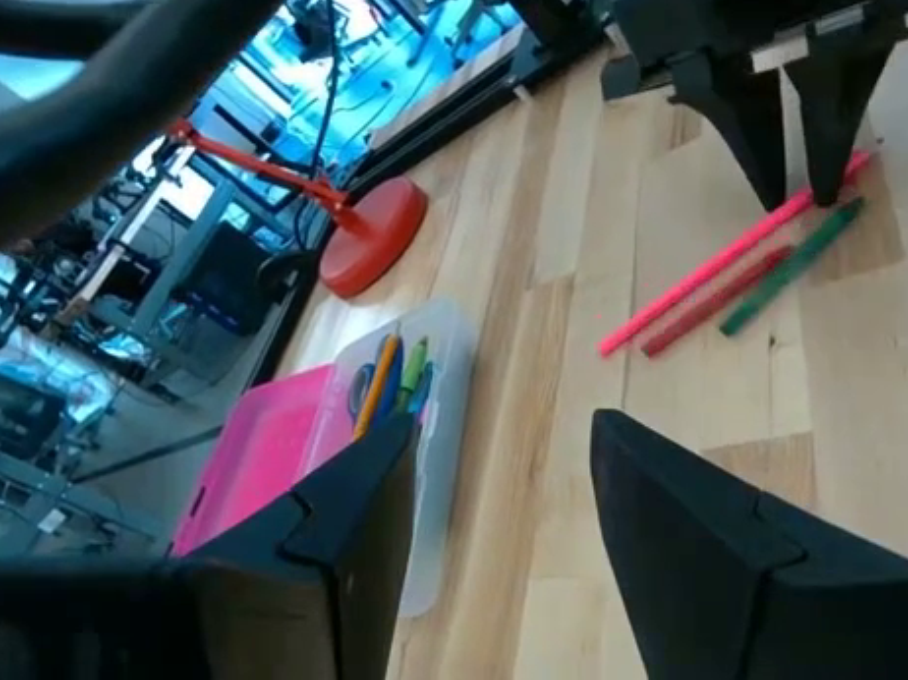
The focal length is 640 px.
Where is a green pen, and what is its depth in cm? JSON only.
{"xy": [415, 362], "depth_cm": 45.2}
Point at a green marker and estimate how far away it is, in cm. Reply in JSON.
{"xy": [794, 264], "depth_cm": 30.4}
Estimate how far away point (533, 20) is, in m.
0.606
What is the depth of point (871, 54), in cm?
27.5
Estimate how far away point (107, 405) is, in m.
3.973
